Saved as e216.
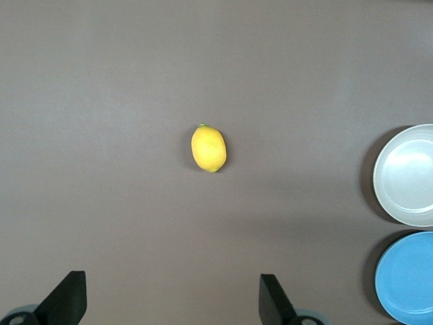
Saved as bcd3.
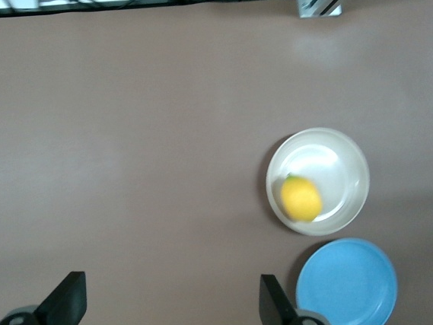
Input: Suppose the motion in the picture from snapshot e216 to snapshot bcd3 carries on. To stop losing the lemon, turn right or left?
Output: right
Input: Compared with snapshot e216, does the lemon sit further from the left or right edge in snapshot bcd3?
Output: left
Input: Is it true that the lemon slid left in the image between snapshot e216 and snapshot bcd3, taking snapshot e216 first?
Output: no
